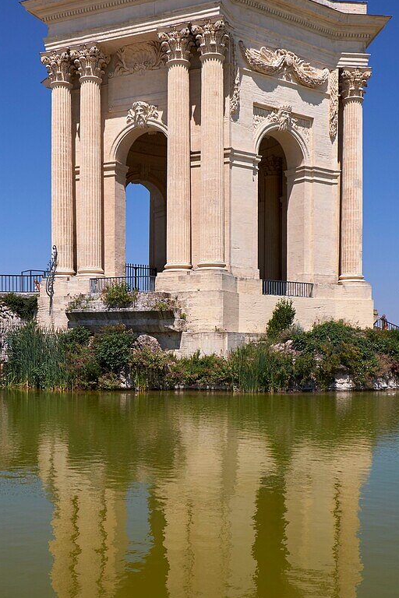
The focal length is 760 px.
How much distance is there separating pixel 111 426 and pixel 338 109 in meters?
20.1

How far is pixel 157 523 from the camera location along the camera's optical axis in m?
7.17

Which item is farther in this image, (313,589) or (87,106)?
(87,106)

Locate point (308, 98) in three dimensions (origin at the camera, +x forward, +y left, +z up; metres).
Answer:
(29.06, -4.14, 7.65)

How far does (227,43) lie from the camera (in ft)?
84.7

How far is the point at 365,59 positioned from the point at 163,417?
1987cm

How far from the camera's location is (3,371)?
24740 millimetres

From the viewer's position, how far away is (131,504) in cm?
784

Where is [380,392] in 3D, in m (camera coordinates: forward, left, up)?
(23.65, -5.65, -2.91)

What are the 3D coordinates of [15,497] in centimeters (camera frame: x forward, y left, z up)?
(820, 201, -218)

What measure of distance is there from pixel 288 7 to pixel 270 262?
10.7m

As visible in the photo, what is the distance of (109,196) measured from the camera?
2842 cm

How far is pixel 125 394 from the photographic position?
2219 centimetres

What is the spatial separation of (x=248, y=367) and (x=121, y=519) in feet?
51.4

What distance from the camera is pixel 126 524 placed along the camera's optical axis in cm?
712

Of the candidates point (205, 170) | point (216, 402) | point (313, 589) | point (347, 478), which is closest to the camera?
point (313, 589)

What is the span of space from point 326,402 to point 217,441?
7835 millimetres

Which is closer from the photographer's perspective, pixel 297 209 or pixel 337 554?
pixel 337 554

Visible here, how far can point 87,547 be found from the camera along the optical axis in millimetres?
6373

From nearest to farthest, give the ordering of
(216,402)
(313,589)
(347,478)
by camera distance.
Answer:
(313,589)
(347,478)
(216,402)

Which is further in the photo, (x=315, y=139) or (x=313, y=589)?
(x=315, y=139)

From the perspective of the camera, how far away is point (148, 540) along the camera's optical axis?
6.61m

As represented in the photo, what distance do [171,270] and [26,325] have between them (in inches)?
211
